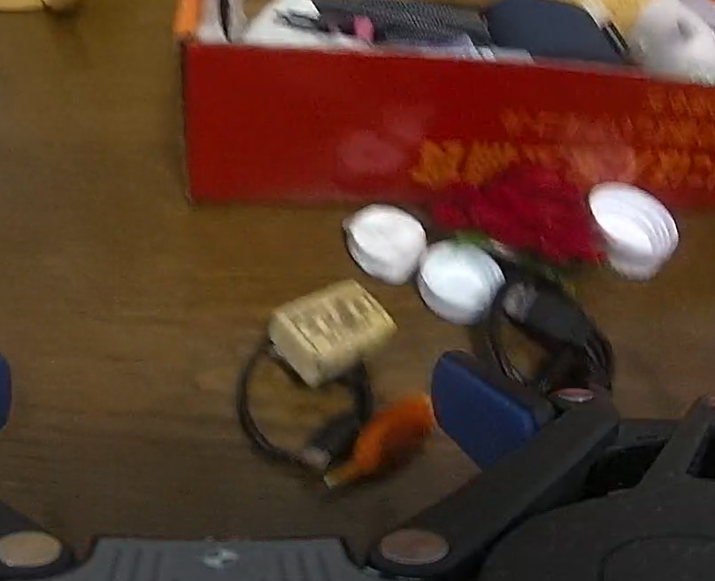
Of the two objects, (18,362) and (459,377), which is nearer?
(459,377)

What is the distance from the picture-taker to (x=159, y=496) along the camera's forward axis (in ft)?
0.55

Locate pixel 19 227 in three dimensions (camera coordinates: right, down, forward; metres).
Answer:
(-0.129, -0.022, 0.229)

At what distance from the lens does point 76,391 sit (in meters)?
0.18

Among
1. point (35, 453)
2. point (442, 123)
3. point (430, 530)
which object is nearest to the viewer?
point (430, 530)

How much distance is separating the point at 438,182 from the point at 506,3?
0.15m

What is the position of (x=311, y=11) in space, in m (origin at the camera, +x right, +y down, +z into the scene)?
(-0.022, -0.153, 0.342)

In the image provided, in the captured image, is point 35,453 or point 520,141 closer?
point 35,453

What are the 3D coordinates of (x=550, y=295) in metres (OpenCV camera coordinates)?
(0.067, 0.003, 0.223)

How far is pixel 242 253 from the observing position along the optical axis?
0.24 metres

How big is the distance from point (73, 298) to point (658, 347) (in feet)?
0.70

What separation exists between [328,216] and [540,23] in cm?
17.2

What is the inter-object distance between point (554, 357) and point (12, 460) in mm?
168

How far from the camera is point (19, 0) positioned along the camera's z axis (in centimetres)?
36.3

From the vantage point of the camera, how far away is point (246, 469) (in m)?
0.18

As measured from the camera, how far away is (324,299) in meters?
0.20

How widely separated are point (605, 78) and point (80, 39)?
0.959 ft

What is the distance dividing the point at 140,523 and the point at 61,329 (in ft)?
0.25

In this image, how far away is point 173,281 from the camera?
222 millimetres

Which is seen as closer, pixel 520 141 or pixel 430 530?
pixel 430 530

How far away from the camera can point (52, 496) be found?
16.0 cm

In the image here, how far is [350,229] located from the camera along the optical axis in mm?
239

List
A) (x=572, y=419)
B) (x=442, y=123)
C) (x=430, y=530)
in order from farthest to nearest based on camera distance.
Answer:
(x=442, y=123) > (x=572, y=419) > (x=430, y=530)
